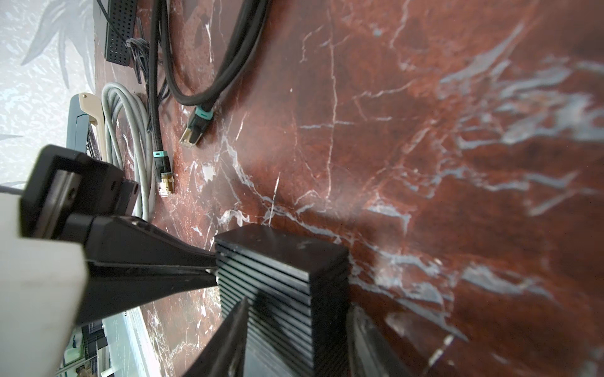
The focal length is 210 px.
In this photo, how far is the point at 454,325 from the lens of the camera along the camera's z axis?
7.1cm

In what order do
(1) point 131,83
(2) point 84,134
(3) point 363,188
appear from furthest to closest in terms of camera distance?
1. (2) point 84,134
2. (1) point 131,83
3. (3) point 363,188

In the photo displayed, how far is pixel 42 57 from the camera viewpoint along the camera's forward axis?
1.539ft

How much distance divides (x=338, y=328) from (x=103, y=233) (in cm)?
11.7

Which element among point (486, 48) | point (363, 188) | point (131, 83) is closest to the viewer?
point (486, 48)

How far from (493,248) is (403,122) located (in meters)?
0.046

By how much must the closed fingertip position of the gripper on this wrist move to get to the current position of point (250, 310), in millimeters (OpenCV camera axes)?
(-19, 2, 5)

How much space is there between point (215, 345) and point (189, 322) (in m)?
0.201

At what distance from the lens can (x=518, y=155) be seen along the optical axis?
0.059 metres

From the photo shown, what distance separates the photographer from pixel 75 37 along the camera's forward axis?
480 millimetres

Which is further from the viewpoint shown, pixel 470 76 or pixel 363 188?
pixel 363 188

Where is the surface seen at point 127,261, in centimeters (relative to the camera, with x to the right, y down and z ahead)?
(-8.5, 3.4, 10.8)

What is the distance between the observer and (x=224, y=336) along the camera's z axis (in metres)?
0.072

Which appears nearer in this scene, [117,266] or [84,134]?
[117,266]

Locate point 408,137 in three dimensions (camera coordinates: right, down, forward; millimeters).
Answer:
(41, -17, 76)

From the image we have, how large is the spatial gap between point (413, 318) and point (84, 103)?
625 millimetres

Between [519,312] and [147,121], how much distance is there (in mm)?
321

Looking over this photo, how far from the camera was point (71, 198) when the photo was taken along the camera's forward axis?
0.109 m

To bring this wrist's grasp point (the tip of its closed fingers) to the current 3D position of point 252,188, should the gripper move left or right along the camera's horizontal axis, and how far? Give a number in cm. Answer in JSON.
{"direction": "left", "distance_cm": 2.6}

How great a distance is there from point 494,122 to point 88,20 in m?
0.747

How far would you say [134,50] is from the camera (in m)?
0.254

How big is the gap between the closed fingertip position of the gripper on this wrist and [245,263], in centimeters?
2.9

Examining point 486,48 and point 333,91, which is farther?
point 333,91

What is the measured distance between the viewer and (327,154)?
0.099 meters

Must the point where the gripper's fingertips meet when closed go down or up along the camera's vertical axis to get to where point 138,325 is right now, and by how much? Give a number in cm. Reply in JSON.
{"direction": "down", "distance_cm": 18.3}

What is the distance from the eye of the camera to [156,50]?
0.202 metres

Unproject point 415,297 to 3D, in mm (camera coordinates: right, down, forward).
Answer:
(45, 37, 79)
